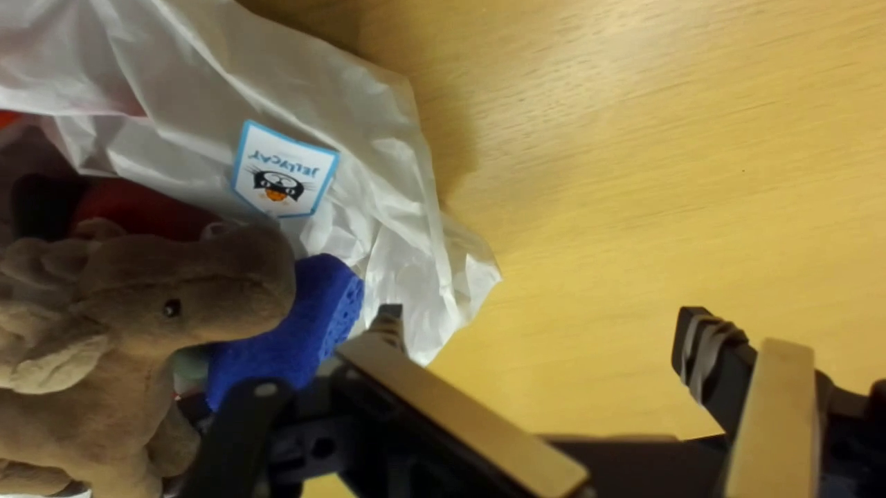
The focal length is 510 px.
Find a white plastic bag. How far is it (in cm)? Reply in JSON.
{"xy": [373, 152], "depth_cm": 18.2}
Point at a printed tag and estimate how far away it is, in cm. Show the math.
Position in the image: (284, 169)
Endpoints: (235, 159), (325, 193)
Apparent span = √((325 − 235)² + (193 − 159)²) = 96 px
Real span ≈ 3.4 cm
Distance = focal length × real span / apparent span = 510 × 3.4 / 96 = 18.1 cm
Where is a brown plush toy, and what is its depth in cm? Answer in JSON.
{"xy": [138, 315], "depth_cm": 17.4}
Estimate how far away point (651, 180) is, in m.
0.306
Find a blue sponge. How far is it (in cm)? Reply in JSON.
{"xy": [305, 324], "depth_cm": 20.0}
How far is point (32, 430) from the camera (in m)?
0.197
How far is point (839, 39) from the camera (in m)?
0.241
